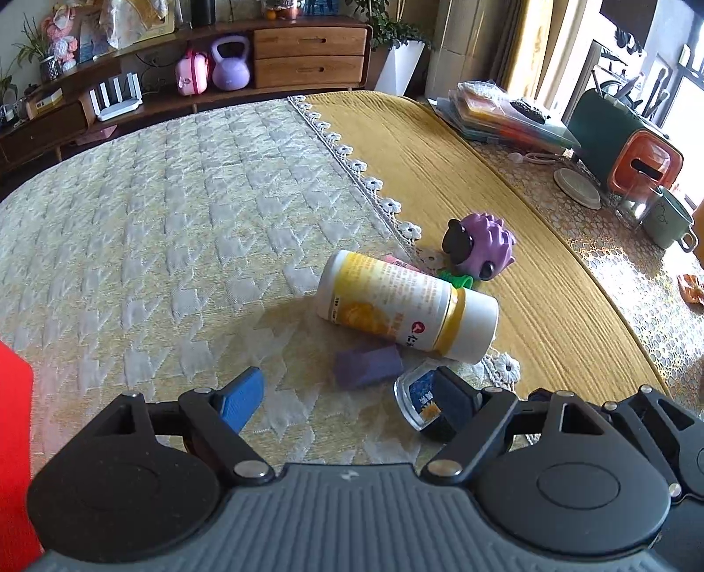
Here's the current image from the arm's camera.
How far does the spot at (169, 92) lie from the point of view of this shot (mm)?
1231
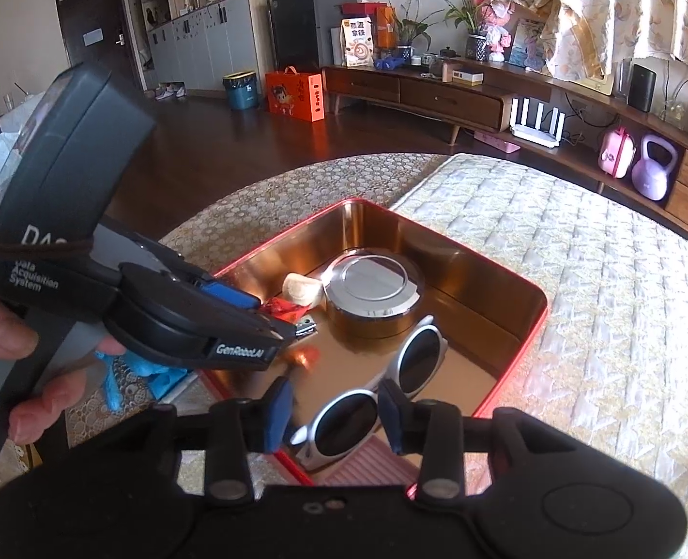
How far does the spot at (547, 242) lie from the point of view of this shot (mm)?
349
